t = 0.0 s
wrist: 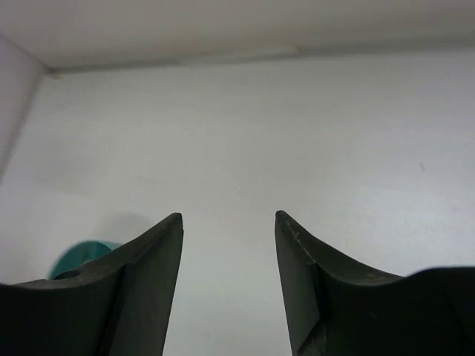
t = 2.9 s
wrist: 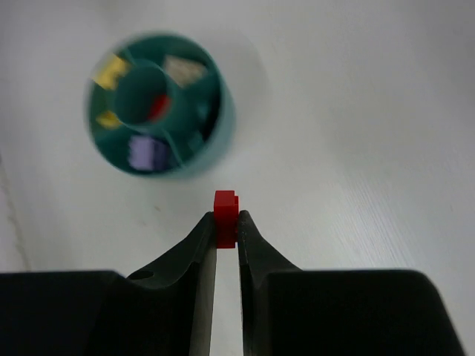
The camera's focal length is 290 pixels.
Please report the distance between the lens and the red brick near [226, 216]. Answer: 13.9cm
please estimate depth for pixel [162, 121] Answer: 27.0cm
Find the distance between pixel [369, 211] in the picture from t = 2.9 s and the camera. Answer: 33.8cm
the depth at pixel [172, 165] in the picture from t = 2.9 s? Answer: 32.9cm
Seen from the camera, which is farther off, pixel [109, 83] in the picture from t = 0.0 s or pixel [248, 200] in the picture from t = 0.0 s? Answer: pixel [109, 83] in the picture from t = 0.0 s
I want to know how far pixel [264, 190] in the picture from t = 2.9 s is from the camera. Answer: 35.8cm
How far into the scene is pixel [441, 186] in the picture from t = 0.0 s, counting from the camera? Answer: 35.5cm
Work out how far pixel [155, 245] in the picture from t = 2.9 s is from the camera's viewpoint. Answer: 37.5cm
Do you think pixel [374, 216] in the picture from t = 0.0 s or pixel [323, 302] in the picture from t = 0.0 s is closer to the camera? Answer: pixel [323, 302] in the picture from t = 0.0 s
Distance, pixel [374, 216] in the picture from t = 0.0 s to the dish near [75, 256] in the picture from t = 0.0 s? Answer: 41.9cm
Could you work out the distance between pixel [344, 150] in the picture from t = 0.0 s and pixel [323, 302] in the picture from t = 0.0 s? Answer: 37.9cm
